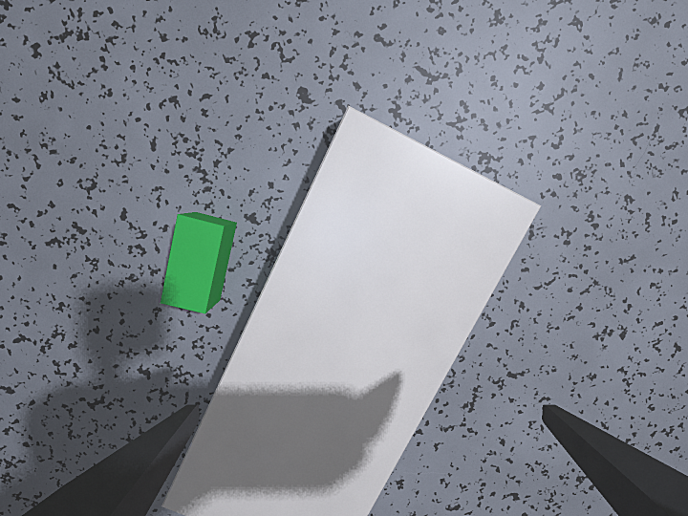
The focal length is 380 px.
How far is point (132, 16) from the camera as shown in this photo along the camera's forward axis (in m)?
0.193

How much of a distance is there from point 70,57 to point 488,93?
21.9 cm

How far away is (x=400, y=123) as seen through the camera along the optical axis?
0.671ft

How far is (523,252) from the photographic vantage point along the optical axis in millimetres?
218

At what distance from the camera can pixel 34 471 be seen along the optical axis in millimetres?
232

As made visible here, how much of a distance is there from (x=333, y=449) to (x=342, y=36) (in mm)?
220

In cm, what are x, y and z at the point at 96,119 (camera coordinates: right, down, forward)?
(-13.1, -7.3, 20.0)

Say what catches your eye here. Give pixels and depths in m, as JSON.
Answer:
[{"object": "block", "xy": [198, 262], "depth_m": 0.188}, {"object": "box", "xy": [352, 330], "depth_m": 0.197}]

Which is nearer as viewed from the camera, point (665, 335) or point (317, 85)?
point (317, 85)

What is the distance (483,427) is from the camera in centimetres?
23.5

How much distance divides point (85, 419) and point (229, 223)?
0.500ft

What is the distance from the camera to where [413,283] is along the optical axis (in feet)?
0.635

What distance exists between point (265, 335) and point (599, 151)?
0.208 meters

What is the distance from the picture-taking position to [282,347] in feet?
0.647

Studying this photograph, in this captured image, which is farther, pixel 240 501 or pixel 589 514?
pixel 589 514

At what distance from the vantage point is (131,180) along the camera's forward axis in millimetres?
206

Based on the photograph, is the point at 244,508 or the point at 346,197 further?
the point at 244,508

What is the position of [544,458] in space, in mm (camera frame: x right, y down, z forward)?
(127, 127, 240)
